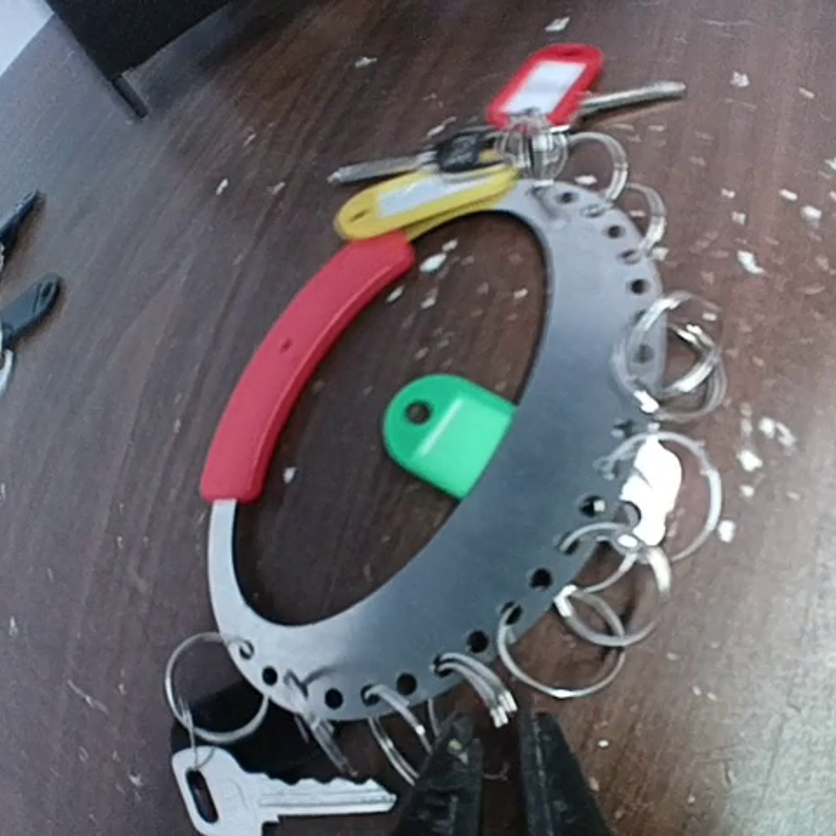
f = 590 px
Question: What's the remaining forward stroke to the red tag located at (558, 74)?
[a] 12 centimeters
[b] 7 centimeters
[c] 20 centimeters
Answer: [a]

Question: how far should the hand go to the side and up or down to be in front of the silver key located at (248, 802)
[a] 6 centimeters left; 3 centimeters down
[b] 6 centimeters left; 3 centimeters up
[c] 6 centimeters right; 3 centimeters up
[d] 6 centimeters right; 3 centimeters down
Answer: [a]

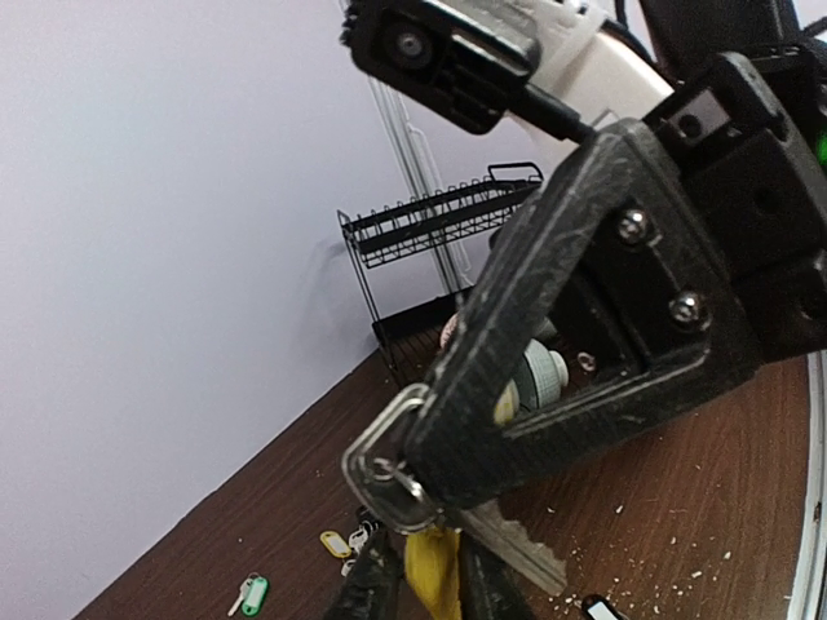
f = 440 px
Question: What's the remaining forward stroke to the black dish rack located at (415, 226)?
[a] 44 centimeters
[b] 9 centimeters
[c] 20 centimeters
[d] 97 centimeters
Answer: [a]

